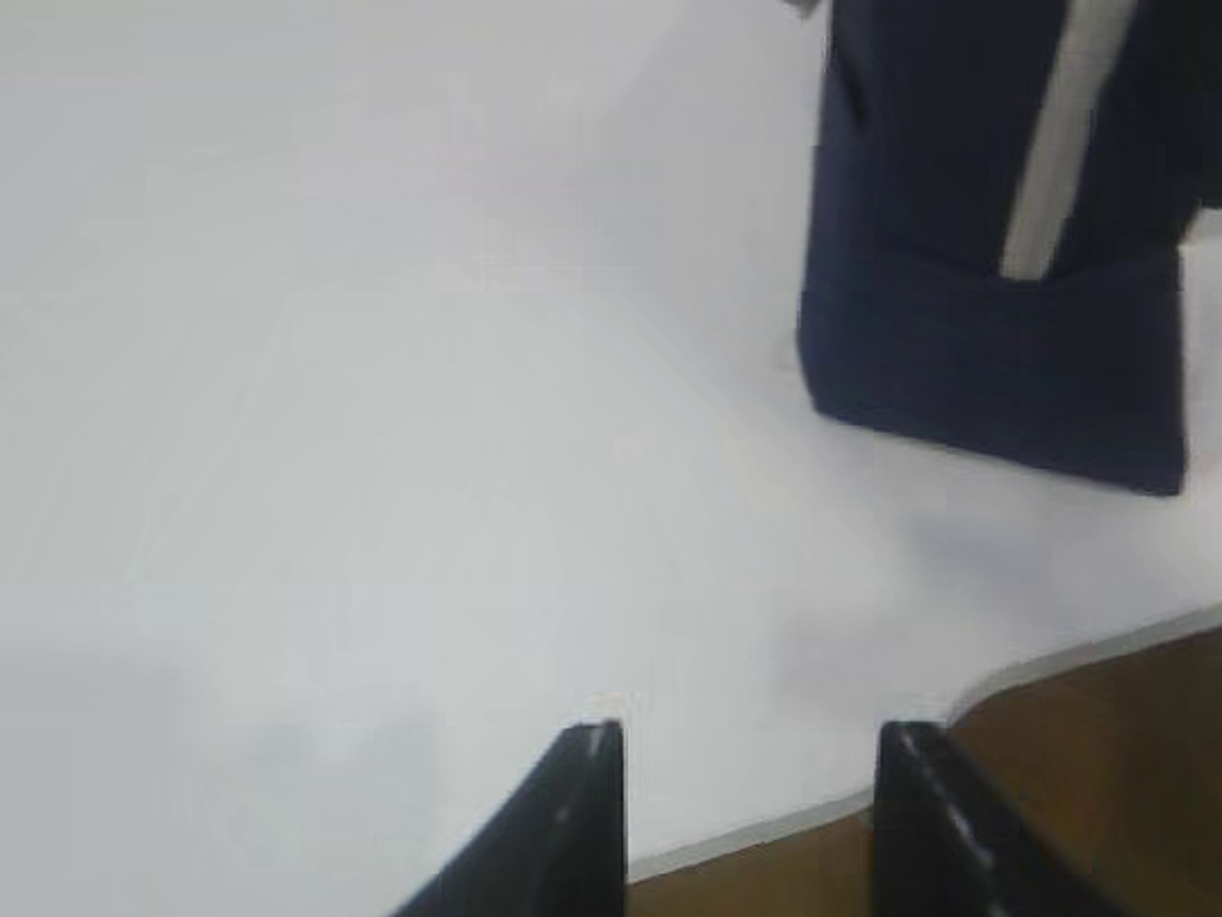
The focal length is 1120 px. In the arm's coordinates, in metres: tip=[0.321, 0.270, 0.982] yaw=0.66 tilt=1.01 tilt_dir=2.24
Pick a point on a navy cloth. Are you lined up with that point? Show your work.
Navy cloth: pixel (1050, 369)
Spot straight below the gripper: below the image
Error right in the image ≈ 0.099 m
Error up in the image ≈ 0.213 m
Image right, in the arm's axes = (cos(yaw), sin(yaw)) = (cos(0.66), sin(0.66)) = (0.790, 0.613)
Image up, in the arm's axes = (-sin(yaw), cos(yaw)) = (-0.613, 0.790)
Move = error right * image right + error up * image up = 0.099 * (0.790, 0.613) + 0.213 * (-0.613, 0.790) = (-0.052, 0.229) m
Target = tip + move = (0.321, 0.270) + (-0.052, 0.229) = (0.269, 0.499) m
Length of the move = sqrt((-0.052)^2 + 0.229^2) = 0.235 m
Lined up (within 0.02 m)? 0.235 >= 0.02, so no
